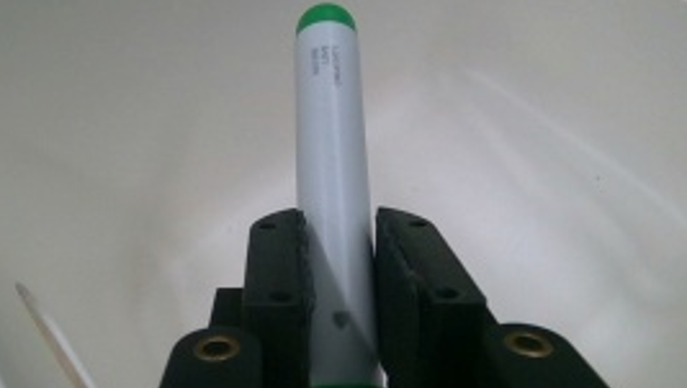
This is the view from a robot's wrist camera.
Query: Could you tell me how far apart the green marker @ <330, 165> and the point at <510, 260> really are?
Result: 17.3 centimetres
Query: Tell which is farther away: the green marker @ <330, 165> or the point at <683, 319>.
Result: The point at <683, 319>
Query: How much is the distance from the point at <181, 106> to the point at <593, 307>?
Result: 18.8 centimetres
Query: At what distance from the camera does the point at <593, 307> appear?
Result: 24.5 centimetres
Query: Could you estimate how far the point at <181, 106> is from the camera?
Result: 20.1 centimetres
Query: Give me the range from the camera to the point at <605, 119>.
Result: 27.4 centimetres
Query: Next: the point at <384, 330> or the point at <562, 119>, which is closer to the camera?
Result: The point at <384, 330>
